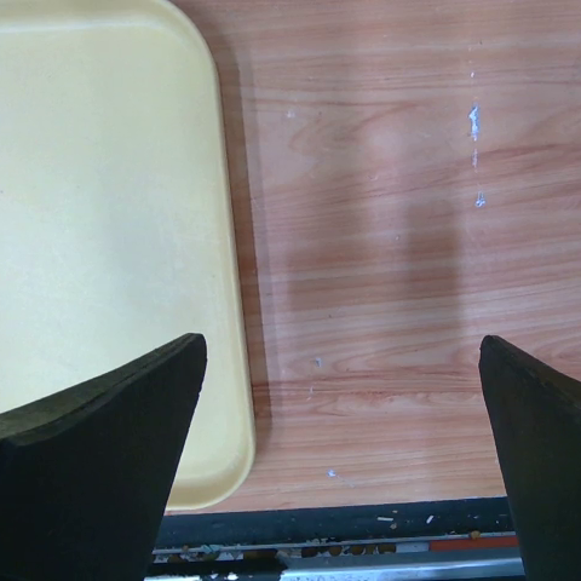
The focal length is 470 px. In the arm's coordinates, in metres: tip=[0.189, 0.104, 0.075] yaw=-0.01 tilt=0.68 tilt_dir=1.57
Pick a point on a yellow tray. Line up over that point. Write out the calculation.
Yellow tray: pixel (107, 247)
Where the gripper would land: (347, 304)
Offset right in the image: about -0.104 m
Offset up in the image: about 0.027 m
Image right, in the arm's axes = (cos(yaw), sin(yaw)) = (cos(-0.01), sin(-0.01)) = (1.000, -0.010)
Image up, in the arm's axes = (-sin(yaw), cos(yaw)) = (0.010, 1.000)
Move = offset right * image right + offset up * image up = -0.104 * (1.000, -0.010) + 0.027 * (0.010, 1.000) = (-0.104, 0.028) m
Goal = tip + move = (0.189, 0.104) + (-0.104, 0.028) = (0.085, 0.132) m
Distance to move = sqrt((-0.104)^2 + 0.028^2) = 0.108 m
Lined up before the move (within 0.02 m)? 0.108 >= 0.02, so no
